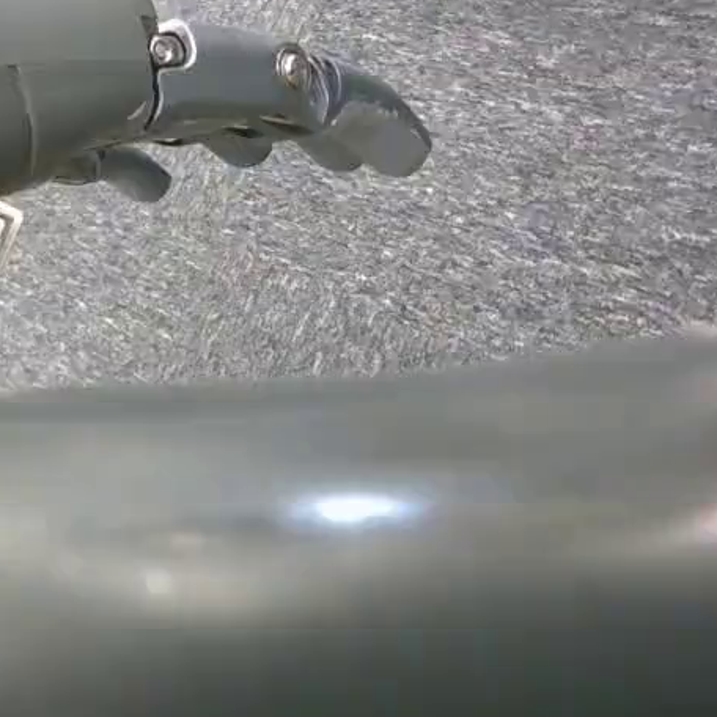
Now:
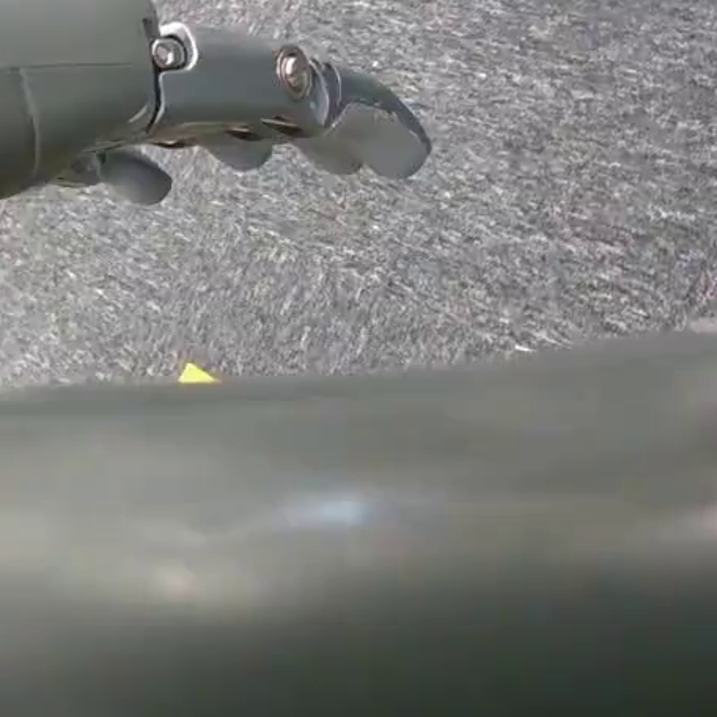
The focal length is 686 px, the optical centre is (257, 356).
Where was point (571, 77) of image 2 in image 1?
[580, 104]
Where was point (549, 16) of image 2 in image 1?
[556, 45]
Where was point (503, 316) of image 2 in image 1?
[518, 339]
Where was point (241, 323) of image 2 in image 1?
[252, 350]
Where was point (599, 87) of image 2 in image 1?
[608, 112]
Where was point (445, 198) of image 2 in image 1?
[457, 224]
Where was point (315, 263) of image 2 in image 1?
[327, 289]
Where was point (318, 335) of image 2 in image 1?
[331, 361]
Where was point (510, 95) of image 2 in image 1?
[519, 121]
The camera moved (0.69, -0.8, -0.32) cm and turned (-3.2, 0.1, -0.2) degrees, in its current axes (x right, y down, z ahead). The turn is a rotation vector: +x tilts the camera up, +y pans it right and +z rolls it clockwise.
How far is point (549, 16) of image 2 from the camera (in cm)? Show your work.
Match in image 1: (556, 45)
Lens distortion: small
Corrected for the turn = (556, 45) rotated by (3.2, -0.1, 0.2) degrees = (564, -1)
Parallax in y = -1 - 16 = -17 px
Pixels from centre = -1 - 356 = -357 px
Depth = (focal length * move down - pixels from centre * move ahead) / parallax = (686 * (-0.8) - (-357) * (-0.32)) / (-17) = (-548.8 - 114.24) / (-17) = -663.04 / (-17) = 39.0 cm
